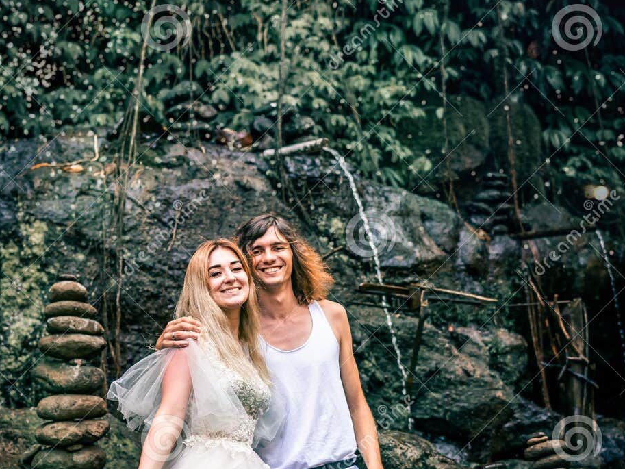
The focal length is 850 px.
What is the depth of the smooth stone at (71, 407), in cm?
477.0
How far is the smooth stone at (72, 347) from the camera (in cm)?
478.1
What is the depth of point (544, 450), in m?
5.305
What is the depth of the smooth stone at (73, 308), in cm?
486.3
